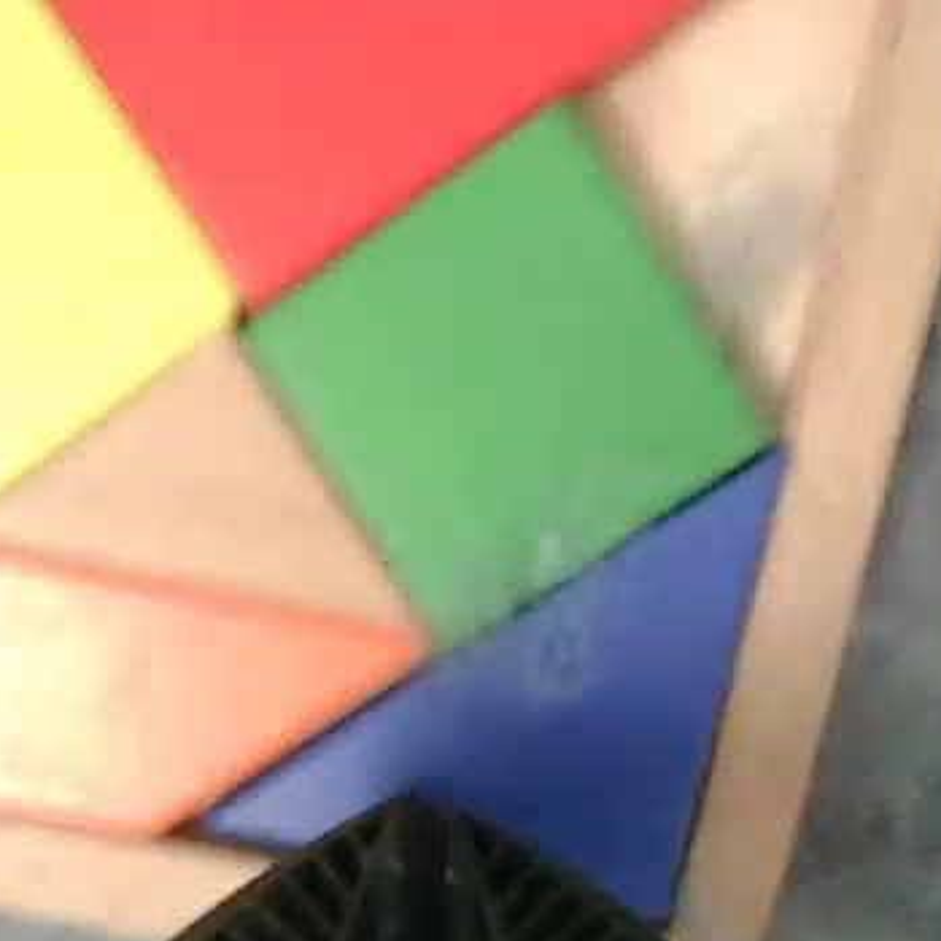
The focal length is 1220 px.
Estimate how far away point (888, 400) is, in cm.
11.3
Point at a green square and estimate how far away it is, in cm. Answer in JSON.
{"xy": [497, 365], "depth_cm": 11.3}
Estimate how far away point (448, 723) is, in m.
0.120
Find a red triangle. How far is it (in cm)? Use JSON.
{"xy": [332, 95], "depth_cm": 11.0}
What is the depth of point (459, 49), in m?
0.109
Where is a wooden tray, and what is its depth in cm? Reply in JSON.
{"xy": [842, 483], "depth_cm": 11.4}
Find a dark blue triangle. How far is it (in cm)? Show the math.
Location: (567, 718)
Endpoints: (485, 632), (667, 919)
Size in the image = sqrt((667 - 485)^2 + (919 - 632)^2) = 340 px
True size: about 3.4 cm
Depth = focal length * true size / size in the image = 1220 * 3.4 / 340 = 12.2 cm
